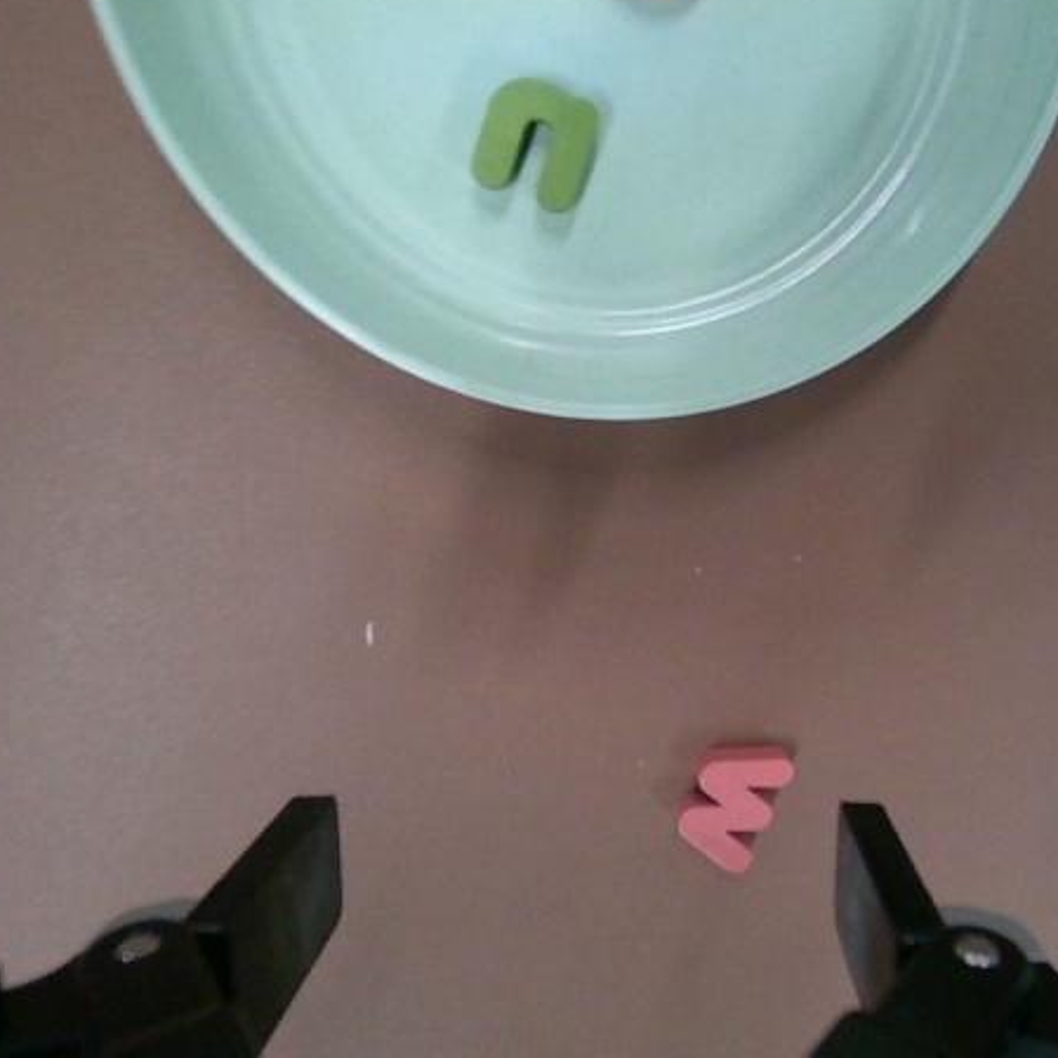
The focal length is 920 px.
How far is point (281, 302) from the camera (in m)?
0.21
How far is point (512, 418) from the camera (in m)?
0.22
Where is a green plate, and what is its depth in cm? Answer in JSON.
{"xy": [825, 116], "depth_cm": 20.6}
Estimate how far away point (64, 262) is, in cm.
19.9
